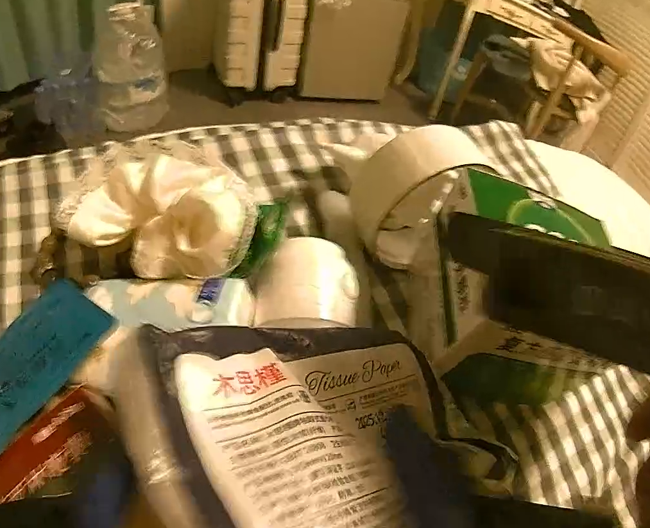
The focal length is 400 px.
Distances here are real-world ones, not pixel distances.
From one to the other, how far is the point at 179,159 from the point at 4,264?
116 millimetres

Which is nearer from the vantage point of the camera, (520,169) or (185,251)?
(185,251)

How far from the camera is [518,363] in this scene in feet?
0.478

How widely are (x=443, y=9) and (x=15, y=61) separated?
6.449 feet

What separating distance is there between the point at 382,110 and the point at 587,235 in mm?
1625

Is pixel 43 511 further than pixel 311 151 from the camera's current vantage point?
No

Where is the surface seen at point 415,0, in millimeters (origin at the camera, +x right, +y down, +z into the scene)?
(467, -1239, 1523)

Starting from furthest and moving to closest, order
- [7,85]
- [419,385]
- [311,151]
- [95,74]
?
[7,85], [95,74], [311,151], [419,385]

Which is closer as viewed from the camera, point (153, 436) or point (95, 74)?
point (153, 436)

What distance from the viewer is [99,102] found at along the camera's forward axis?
43.50 inches

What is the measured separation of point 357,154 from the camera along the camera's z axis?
215 millimetres

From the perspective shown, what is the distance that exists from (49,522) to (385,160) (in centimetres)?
17.7

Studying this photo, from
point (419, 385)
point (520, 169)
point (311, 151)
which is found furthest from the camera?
point (520, 169)

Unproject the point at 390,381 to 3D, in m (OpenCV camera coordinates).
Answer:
(0.020, 0.035, 0.114)

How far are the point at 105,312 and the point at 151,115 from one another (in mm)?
1319

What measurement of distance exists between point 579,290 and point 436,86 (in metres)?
1.919

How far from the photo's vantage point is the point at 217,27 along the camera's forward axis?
1.355 m

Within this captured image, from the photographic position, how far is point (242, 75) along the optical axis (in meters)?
1.333

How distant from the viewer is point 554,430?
0.180m

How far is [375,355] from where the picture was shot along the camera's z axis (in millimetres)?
119

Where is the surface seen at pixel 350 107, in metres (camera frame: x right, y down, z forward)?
(0.120, -0.660, 1.575)

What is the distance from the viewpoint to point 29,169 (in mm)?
192

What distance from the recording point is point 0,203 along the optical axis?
0.574 ft
